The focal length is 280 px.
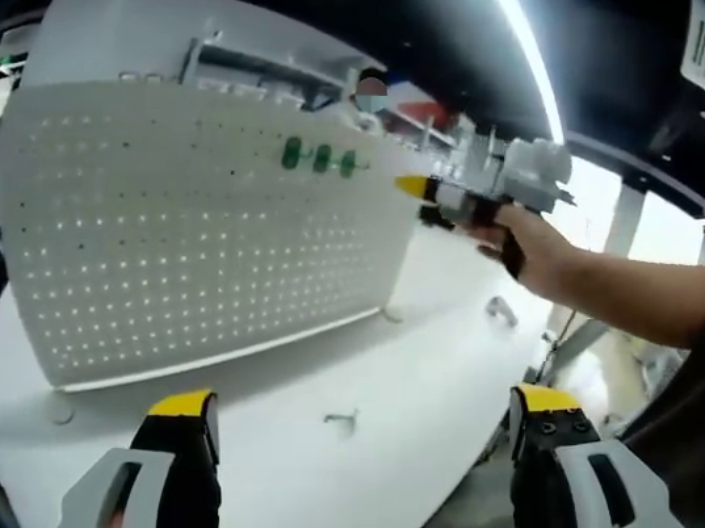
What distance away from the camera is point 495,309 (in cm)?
80.0

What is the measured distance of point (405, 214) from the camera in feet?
1.874

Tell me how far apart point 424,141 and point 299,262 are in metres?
3.743

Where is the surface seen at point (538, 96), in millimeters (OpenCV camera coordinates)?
(2636, -2388, 2775)

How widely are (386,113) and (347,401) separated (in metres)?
3.596

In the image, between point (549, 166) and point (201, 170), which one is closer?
point (549, 166)

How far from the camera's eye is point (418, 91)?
3.596 metres

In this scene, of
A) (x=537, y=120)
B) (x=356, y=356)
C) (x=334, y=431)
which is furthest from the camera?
(x=537, y=120)

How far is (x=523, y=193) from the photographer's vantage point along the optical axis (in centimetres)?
22.4

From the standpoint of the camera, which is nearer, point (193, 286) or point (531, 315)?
point (193, 286)

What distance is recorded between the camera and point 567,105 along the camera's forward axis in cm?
254.9

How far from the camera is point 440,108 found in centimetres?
398.8

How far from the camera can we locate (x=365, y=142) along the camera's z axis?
0.408m

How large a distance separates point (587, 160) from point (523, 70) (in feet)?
8.132

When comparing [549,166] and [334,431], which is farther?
[334,431]

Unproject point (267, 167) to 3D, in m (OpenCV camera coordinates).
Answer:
(-0.105, -0.118, 0.317)

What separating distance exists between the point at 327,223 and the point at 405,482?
38.6 cm

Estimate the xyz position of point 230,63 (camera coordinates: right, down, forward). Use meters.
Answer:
(-1.093, -1.757, 1.820)

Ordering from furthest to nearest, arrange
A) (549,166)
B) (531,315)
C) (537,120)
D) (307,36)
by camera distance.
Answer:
1. (537,120)
2. (307,36)
3. (531,315)
4. (549,166)

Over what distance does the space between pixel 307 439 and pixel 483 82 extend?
431.7cm

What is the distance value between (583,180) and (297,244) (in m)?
5.522

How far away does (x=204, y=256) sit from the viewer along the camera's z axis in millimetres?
308

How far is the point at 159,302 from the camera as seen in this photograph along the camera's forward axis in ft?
0.926
